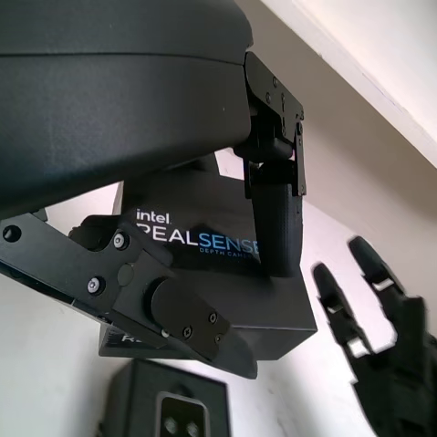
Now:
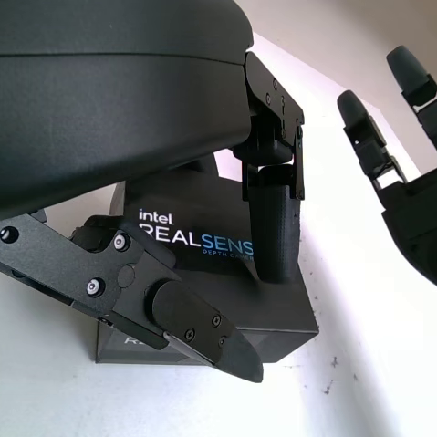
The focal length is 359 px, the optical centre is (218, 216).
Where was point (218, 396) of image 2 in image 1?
out of view
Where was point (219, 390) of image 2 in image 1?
out of view
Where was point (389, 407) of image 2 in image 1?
out of view
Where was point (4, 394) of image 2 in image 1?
out of view
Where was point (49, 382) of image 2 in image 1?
out of view
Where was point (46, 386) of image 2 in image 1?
out of view
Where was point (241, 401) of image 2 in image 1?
out of view
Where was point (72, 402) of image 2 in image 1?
out of view
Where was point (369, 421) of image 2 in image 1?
out of view
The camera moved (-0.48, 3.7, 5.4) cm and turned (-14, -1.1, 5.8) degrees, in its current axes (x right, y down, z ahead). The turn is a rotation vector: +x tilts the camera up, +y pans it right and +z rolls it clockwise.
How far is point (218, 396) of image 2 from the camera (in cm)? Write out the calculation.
Match in image 1: out of view, so can't triangulate
Estimated depth ≈ 20.9 cm
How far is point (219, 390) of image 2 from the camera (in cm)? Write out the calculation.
Match in image 1: out of view, so can't triangulate
Estimated depth ≈ 21.2 cm
